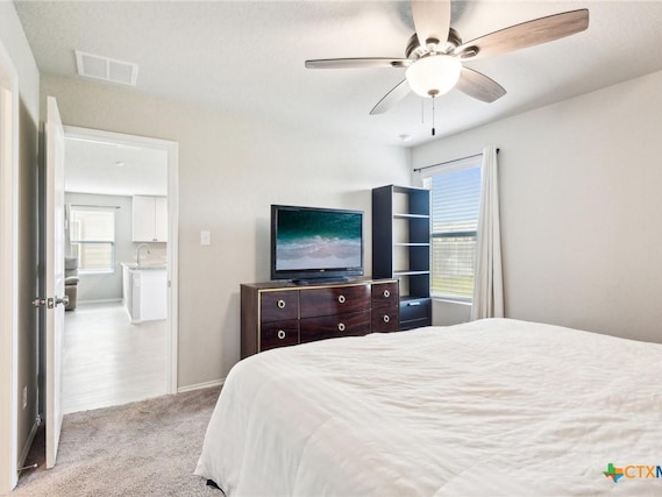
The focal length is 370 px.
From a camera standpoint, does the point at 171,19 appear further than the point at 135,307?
No

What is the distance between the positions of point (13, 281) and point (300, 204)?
245 cm

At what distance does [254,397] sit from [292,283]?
2001 millimetres

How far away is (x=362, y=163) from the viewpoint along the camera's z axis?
4282mm

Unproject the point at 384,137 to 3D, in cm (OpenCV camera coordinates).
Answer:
(61, -127, 419)

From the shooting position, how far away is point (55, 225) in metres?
2.10

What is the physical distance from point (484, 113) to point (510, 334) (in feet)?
7.35

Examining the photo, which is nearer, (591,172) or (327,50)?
(327,50)

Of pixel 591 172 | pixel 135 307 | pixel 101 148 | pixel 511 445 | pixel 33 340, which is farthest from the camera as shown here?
pixel 135 307

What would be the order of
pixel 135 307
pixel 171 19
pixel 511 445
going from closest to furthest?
1. pixel 511 445
2. pixel 171 19
3. pixel 135 307

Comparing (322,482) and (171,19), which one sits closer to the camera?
(322,482)

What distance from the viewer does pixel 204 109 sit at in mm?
3293

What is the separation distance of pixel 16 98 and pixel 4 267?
2.87 feet

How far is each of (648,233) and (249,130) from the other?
11.0 ft

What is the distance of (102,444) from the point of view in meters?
2.28

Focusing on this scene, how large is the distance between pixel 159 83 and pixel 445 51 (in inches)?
83.1

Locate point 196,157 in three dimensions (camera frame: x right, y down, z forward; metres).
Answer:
(-1.20, -0.81, 3.26)

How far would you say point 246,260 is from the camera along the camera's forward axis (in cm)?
350

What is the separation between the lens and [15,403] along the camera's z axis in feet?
6.12

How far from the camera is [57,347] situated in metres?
2.15

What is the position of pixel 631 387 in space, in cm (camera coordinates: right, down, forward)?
(109, 50, 132)

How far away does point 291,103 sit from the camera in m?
3.15

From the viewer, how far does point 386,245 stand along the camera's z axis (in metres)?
4.12
